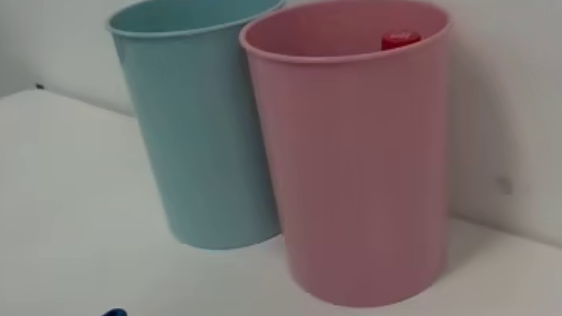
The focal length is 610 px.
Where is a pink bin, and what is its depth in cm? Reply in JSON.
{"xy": [357, 154], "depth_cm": 43.5}
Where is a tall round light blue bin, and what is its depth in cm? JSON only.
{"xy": [189, 79], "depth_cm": 50.0}
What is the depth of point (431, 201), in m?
0.481
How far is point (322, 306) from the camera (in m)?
0.502
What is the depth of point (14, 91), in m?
1.106
